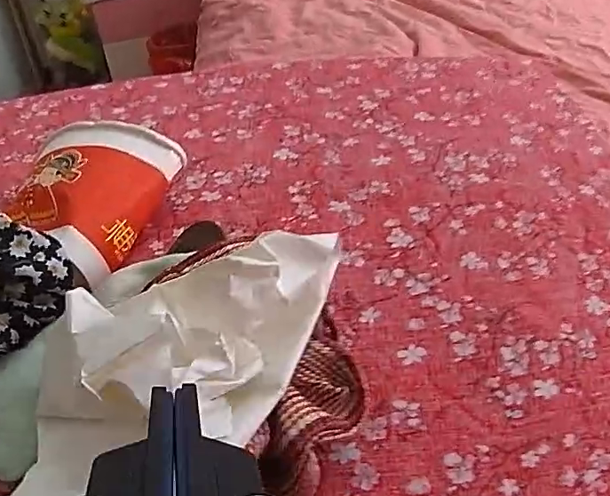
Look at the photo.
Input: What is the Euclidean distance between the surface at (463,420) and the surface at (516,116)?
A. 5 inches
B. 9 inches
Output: B
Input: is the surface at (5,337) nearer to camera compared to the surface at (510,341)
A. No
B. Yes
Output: B
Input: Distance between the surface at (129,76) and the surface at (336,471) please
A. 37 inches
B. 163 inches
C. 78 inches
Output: C
